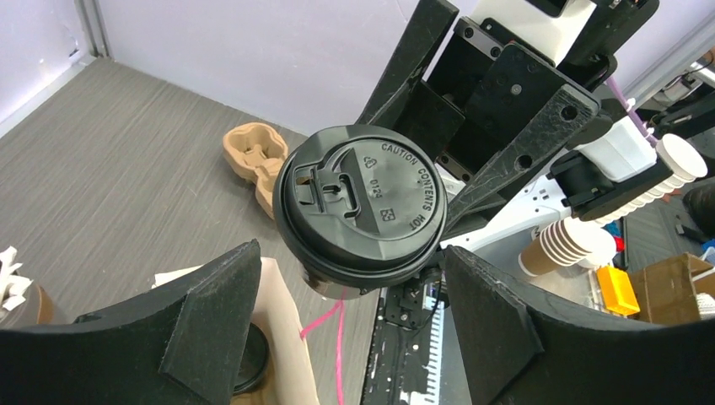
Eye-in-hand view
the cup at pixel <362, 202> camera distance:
6.8 in
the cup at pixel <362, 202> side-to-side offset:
0.2 in to the right
